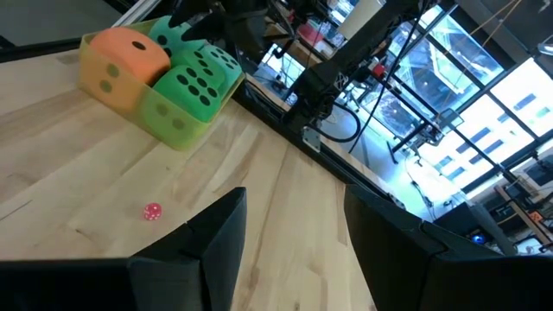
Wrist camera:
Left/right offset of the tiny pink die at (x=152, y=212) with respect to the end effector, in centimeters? 14.1 cm left
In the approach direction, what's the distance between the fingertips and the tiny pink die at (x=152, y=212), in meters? ~0.161 m
